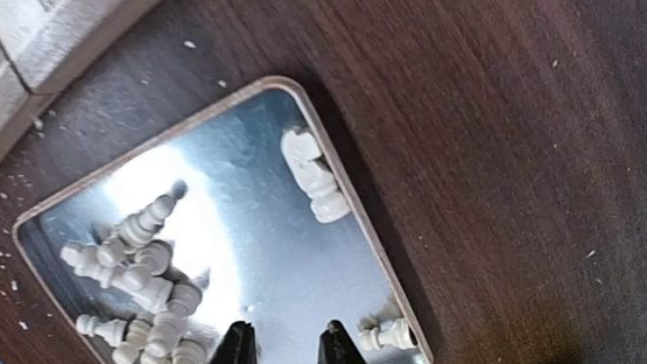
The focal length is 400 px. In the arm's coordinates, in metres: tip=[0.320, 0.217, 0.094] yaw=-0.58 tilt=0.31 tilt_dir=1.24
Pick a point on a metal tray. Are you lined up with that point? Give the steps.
Metal tray: at (280, 271)
Going straight down, the gripper lands at: (299, 229)
Error right in the picture ≈ -0.009 m
Error up in the picture ≈ -0.021 m
Picture right, in the arm's axes = (cos(yaw), sin(yaw)) = (cos(-0.58), sin(-0.58)) = (0.836, -0.548)
Picture up, in the arm's axes = (-sin(yaw), cos(yaw)) = (0.548, 0.836)
Move = error right × picture right + error up × picture up = -0.009 × (0.836, -0.548) + (-0.021) × (0.548, 0.836) = (-0.019, -0.013) m
Target = tip + move = (0.320, 0.217) + (-0.019, -0.013) = (0.301, 0.204) m
Length of the move = √((-0.019)² + (-0.013)²) = 0.023 m
Lined up (within 0.02 m)? 0.023 ≥ 0.02, so no
